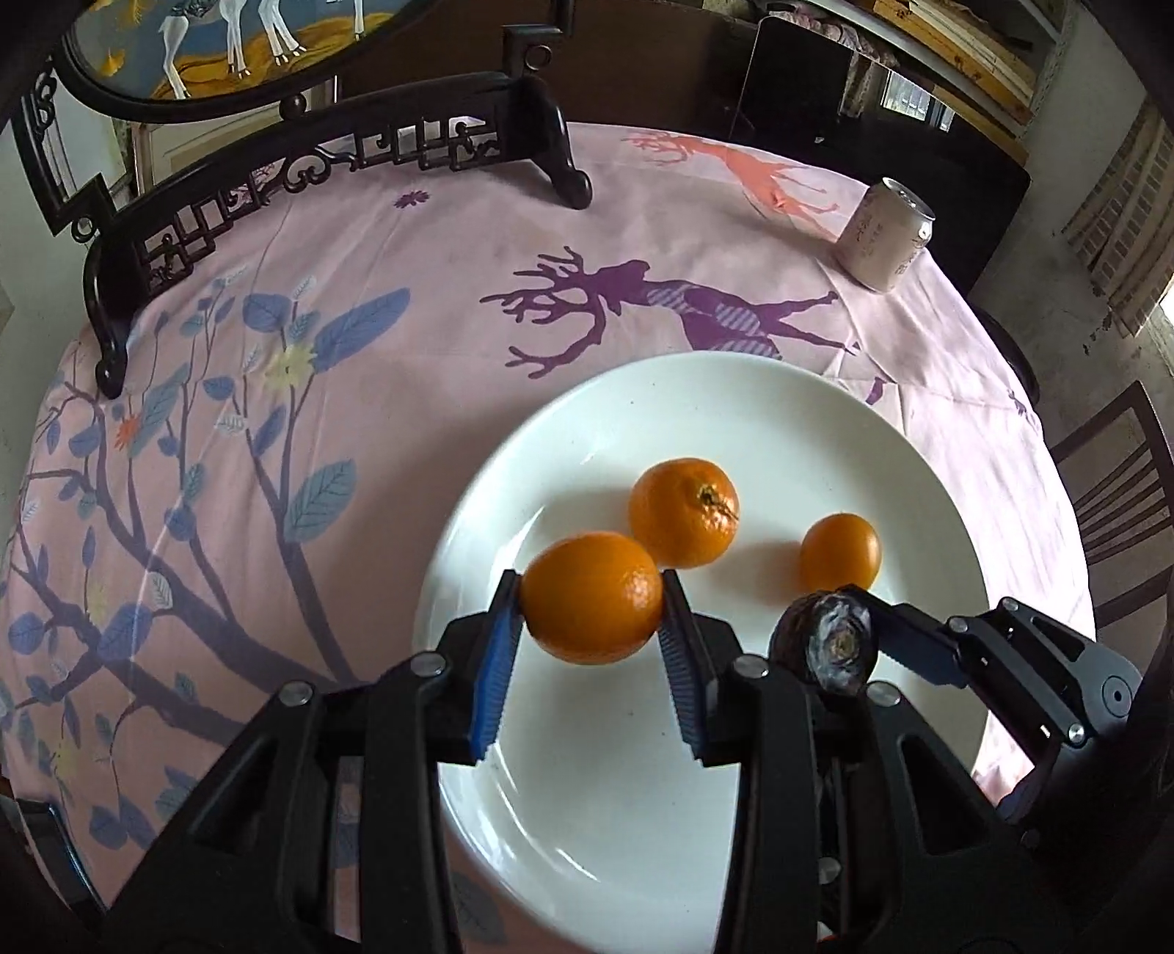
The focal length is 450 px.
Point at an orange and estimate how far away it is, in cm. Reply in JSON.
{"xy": [593, 591], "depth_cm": 10.1}
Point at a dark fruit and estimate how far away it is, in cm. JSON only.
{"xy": [825, 641], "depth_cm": 11.7}
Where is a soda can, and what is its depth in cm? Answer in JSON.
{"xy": [890, 227], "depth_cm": 25.3}
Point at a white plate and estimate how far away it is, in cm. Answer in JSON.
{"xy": [588, 809], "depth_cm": 12.4}
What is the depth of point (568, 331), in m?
0.22
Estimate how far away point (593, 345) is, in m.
0.22
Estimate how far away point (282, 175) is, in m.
0.21
